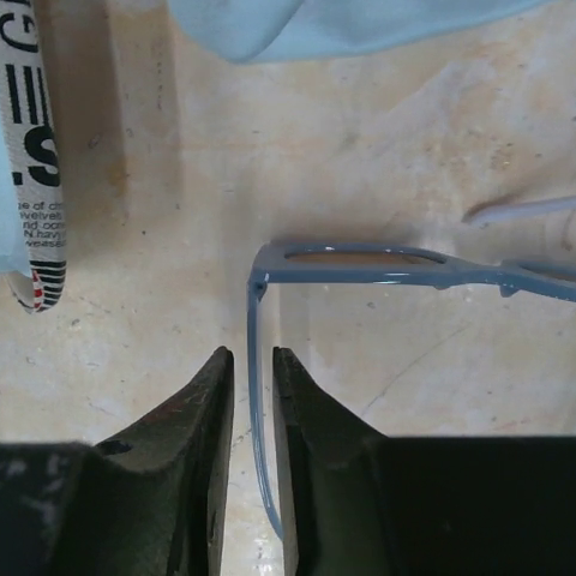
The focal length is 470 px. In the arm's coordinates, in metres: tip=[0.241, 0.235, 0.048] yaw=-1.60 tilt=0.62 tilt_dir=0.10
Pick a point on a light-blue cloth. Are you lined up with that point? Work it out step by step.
Light-blue cloth: pixel (245, 30)
Where the gripper would land if lowered vertically: (265, 319)
Error right in the picture ≈ -0.007 m
Error up in the picture ≈ 0.101 m
Picture right, in the arm's axes = (cos(yaw), sin(yaw)) = (cos(-1.60), sin(-1.60)) = (-0.029, -1.000)
Picture up, in the arm's axes = (-sin(yaw), cos(yaw)) = (1.000, -0.029)
Move = error right * picture right + error up * picture up = -0.007 * (-0.029, -1.000) + 0.101 * (1.000, -0.029) = (0.101, 0.004) m
New position = tip + move = (0.241, 0.235) + (0.101, 0.004) = (0.342, 0.239) m
Distance to move = sqrt(0.101^2 + 0.004^2) = 0.101 m
Lined up (within 0.02 m)? 0.101 >= 0.02, so no
